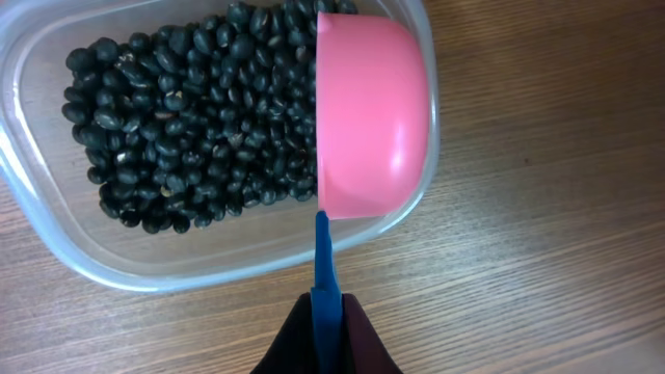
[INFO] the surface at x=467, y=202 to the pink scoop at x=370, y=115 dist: 16.1 cm
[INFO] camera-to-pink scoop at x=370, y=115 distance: 11.3 cm
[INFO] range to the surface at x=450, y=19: 19.9 cm
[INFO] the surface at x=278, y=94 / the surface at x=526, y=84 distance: 17.0 cm
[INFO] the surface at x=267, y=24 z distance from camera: 14.2 cm
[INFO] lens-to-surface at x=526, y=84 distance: 22.3 cm
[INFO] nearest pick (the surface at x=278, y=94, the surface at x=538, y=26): the surface at x=278, y=94
